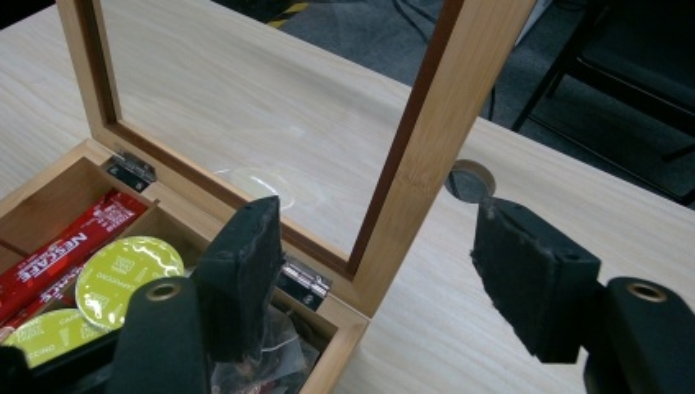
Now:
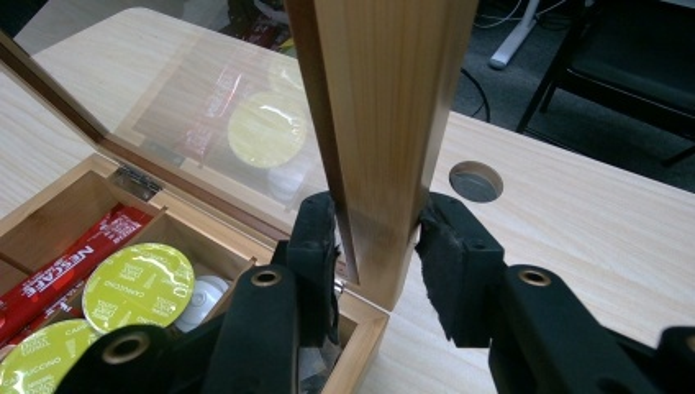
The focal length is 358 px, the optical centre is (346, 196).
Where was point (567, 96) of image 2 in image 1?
[575, 83]
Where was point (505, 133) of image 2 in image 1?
[502, 131]
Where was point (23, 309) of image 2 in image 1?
[19, 293]
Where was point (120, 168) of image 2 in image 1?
[114, 156]
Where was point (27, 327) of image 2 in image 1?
[22, 310]
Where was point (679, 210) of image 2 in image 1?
[665, 222]
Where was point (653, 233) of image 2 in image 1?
[636, 244]
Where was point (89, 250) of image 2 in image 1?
[82, 237]
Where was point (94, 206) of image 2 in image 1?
[87, 191]
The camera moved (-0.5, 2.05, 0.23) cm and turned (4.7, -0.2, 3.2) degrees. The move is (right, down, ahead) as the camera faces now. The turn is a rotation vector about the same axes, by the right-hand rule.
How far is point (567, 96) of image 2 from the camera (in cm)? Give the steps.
Match in image 1: (575, 83)
Lens distortion: small
Without the rotation = (575, 83) rotated by (-4.7, 0.2, -3.2) degrees = (566, 102)
Parallax in y = 102 - 96 = 6 px, too small to triangulate
Depth ~ 140.5 cm
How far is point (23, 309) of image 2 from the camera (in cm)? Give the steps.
Match in image 1: (19, 293)
Lens distortion: small
Without the rotation = (19, 293) rotated by (-4.7, 0.2, -3.2) degrees = (19, 344)
Parallax in y = 344 - 309 = 35 px
Pixels from centre = 344 - 196 = 148 px
Depth = (focal length * move down - pixels from centre * move ahead) / parallax = (358 * 2.05 - 148 * 0.23) / 35 = (733.9 - 34.04) / 35 = 699.86 / 35 = 20.0 cm
